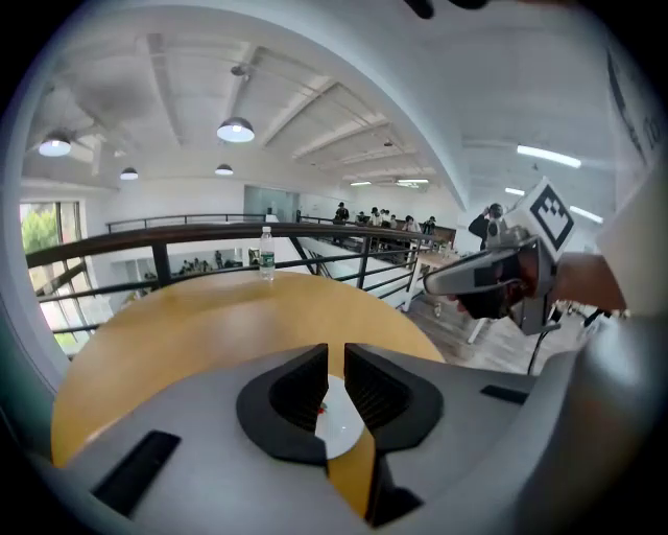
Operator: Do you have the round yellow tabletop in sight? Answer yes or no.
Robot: Yes.
